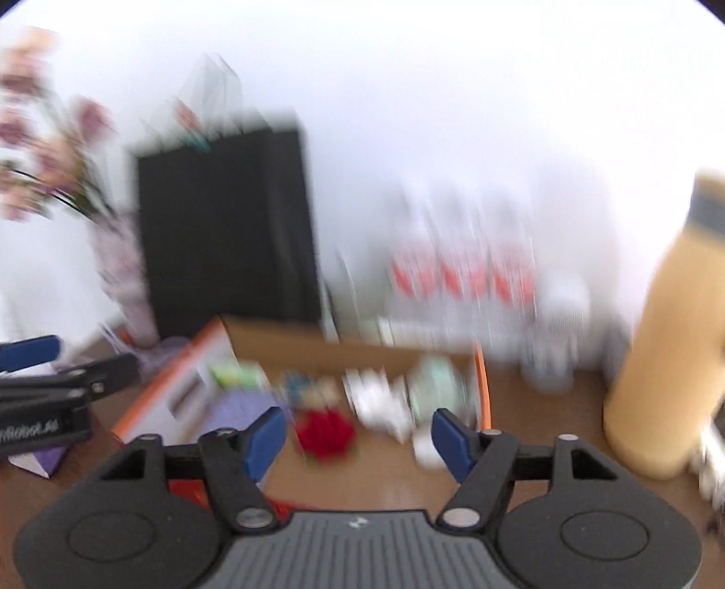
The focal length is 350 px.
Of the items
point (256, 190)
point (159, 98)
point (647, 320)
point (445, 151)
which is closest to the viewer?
point (647, 320)

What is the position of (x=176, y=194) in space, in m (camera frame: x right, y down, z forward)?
(-0.246, -0.139, 0.410)

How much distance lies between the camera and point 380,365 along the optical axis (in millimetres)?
410

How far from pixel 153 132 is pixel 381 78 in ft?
1.30

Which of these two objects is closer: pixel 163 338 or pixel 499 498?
pixel 499 498

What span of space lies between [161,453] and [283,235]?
14.04 inches

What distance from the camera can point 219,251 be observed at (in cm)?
42.2

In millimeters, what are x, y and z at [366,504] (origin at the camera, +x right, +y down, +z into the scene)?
(4, 187, 274)

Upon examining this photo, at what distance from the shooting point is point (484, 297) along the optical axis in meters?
0.42

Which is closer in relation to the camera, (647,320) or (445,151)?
(647,320)

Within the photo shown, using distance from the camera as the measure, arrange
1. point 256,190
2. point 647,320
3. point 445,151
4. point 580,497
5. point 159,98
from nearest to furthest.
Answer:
point 580,497, point 647,320, point 256,190, point 445,151, point 159,98

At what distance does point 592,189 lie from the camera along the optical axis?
0.38 m

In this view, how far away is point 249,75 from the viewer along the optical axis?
42.1 centimetres

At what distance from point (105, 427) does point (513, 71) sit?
694 mm

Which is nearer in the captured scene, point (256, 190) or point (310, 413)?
point (310, 413)

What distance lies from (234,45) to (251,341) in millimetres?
444

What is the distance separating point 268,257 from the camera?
0.40 m

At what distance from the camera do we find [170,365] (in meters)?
0.46

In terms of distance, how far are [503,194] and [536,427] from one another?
288mm

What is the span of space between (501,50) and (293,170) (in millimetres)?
309

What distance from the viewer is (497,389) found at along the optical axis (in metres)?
0.41

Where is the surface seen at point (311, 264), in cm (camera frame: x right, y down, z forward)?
(-7.2, -4.3, 49.2)

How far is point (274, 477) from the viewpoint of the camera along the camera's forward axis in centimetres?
30.1
